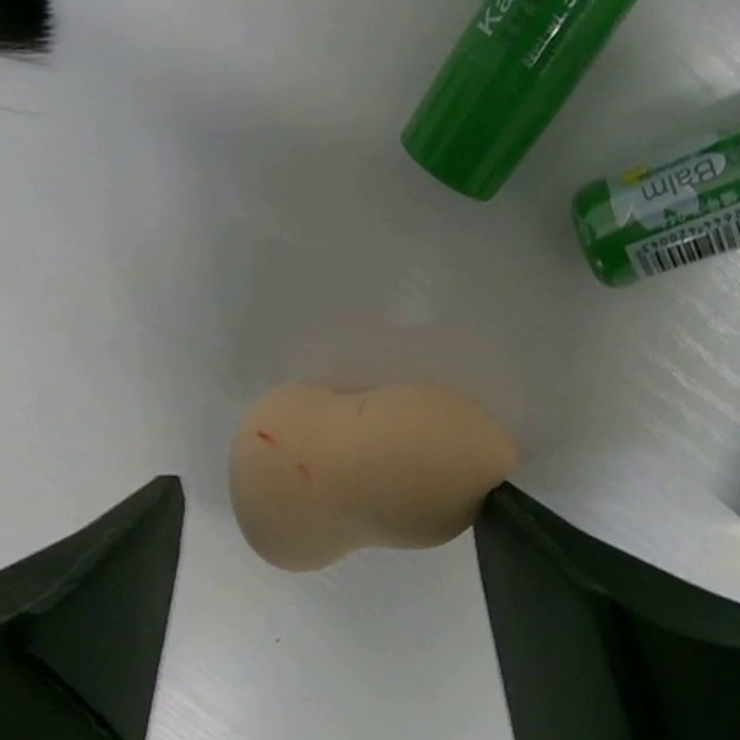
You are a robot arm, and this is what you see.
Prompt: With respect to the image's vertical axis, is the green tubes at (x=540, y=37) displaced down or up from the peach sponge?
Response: up

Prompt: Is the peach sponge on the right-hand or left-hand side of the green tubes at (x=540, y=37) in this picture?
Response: left

